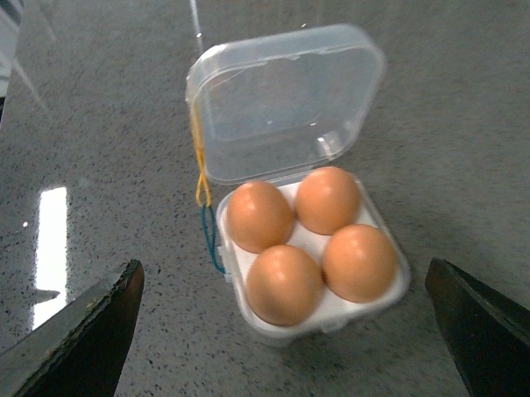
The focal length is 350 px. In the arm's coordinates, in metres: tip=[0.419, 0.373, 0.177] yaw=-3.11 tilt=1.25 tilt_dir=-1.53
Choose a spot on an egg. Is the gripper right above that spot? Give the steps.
Egg: at (286, 287)
Spot straight below the gripper: (268, 381)
Offset right in the picture ≈ 0.009 m
Offset up in the picture ≈ 0.031 m
Picture right, in the arm's axes = (cos(yaw), sin(yaw)) = (cos(-3.11), sin(-3.11)) = (-1.000, -0.032)
Picture up, in the arm's axes = (-sin(yaw), cos(yaw)) = (0.032, -1.000)
Move = offset right · picture right + offset up · picture up = 0.009 · (-1.000, -0.032) + 0.031 · (0.032, -1.000) = (-0.008, -0.031) m
Target = tip + move = (0.419, 0.373) + (-0.008, -0.031) = (0.411, 0.342) m
Distance to move = √((-0.008)² + (-0.031)²) = 0.032 m
Lined up (within 0.02 m)? 0.032 ≥ 0.02, so no
